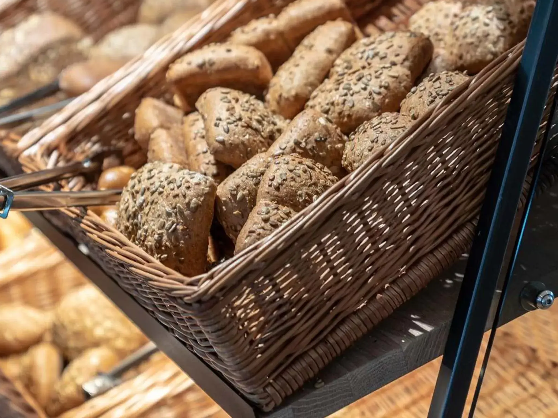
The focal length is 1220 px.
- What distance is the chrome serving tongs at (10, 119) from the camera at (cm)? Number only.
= 115.1
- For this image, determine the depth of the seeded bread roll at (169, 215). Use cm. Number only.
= 93.9
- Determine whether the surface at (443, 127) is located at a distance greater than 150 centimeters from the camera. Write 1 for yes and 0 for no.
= 0
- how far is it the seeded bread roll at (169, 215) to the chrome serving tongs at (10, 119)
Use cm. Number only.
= 27.4
